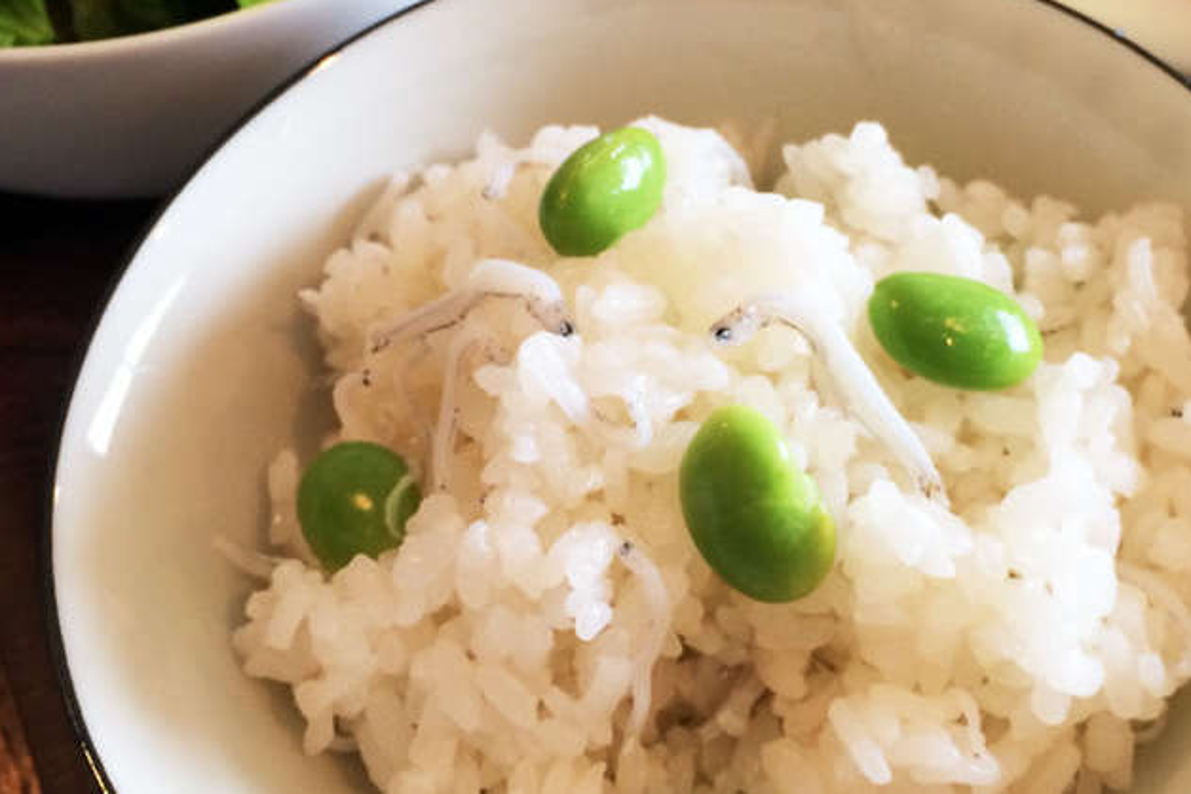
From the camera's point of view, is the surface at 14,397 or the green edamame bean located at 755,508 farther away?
surface at 14,397
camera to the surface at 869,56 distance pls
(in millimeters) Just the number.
203
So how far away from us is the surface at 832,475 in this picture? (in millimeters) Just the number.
177
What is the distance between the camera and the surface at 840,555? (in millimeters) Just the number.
174
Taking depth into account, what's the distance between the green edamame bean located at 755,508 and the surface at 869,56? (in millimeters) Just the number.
55
